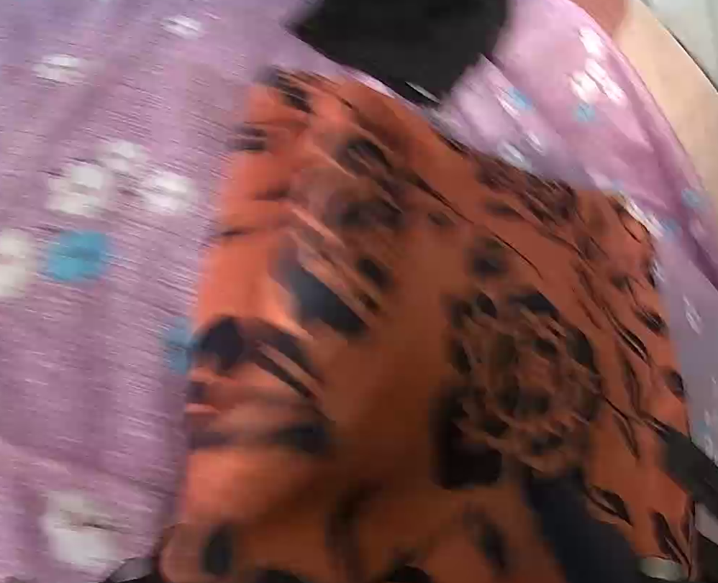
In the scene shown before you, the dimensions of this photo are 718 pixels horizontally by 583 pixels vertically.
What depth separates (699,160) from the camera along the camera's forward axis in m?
0.398

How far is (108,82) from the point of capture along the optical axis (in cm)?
17.8

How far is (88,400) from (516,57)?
43.8cm

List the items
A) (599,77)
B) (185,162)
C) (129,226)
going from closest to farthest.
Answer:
(129,226) → (185,162) → (599,77)

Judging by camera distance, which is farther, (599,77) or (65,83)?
(599,77)

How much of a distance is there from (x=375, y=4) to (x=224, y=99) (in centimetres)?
14.0

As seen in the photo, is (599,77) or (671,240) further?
(671,240)

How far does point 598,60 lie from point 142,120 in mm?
413

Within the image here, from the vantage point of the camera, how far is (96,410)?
113 mm

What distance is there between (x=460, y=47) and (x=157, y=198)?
27.1cm

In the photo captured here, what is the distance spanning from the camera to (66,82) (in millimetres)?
167

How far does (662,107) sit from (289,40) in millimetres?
394

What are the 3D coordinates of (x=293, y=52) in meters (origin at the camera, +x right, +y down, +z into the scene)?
(-0.041, -0.145, 0.237)

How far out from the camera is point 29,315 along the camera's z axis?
115 mm

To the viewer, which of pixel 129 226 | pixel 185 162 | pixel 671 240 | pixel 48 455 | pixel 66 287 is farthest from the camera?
pixel 671 240

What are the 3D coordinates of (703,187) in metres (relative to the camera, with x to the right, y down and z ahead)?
(0.406, -0.147, 0.407)

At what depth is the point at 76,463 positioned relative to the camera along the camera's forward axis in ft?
0.333

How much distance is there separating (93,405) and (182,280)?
0.174 feet

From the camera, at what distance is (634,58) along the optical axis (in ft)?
1.168

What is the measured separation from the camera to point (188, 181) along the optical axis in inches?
6.66

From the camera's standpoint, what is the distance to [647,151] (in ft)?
1.299

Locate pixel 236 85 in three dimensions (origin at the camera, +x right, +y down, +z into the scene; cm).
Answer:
(-6.4, -10.9, 20.7)

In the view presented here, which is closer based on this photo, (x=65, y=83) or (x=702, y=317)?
(x=65, y=83)
